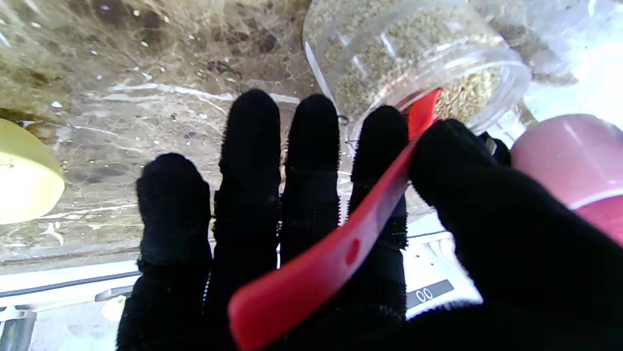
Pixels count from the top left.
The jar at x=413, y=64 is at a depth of 3.8 in.
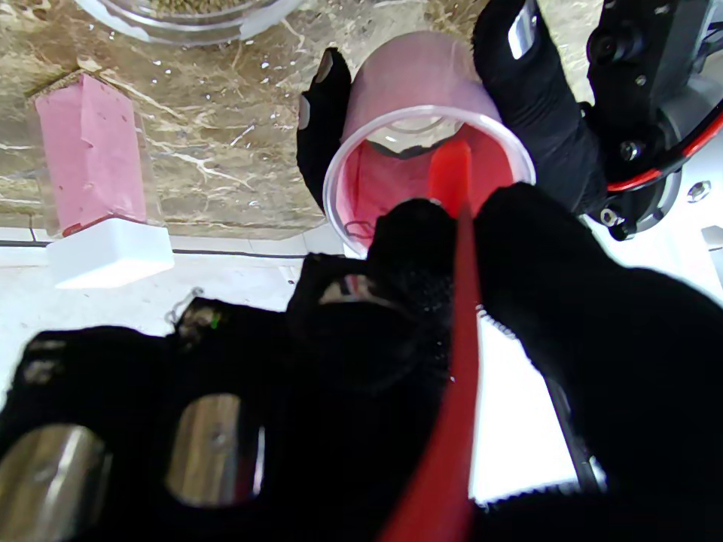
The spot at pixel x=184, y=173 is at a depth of 17.4 in.
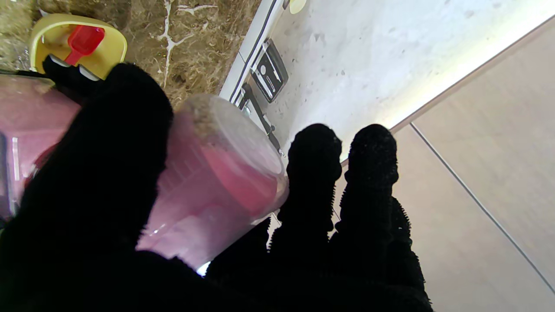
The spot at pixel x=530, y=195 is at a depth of 11.5 in.
